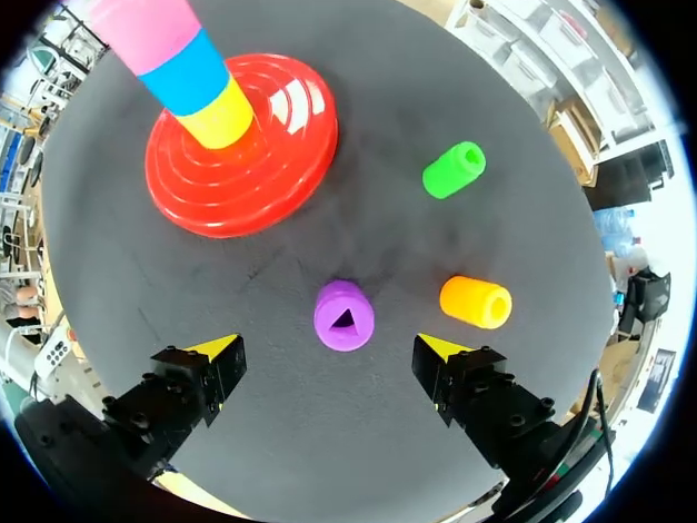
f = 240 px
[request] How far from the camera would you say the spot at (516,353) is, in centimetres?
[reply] 18.8
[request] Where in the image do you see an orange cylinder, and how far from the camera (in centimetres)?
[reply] (477,302), 13.0cm
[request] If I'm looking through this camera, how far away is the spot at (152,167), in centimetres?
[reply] 13.1
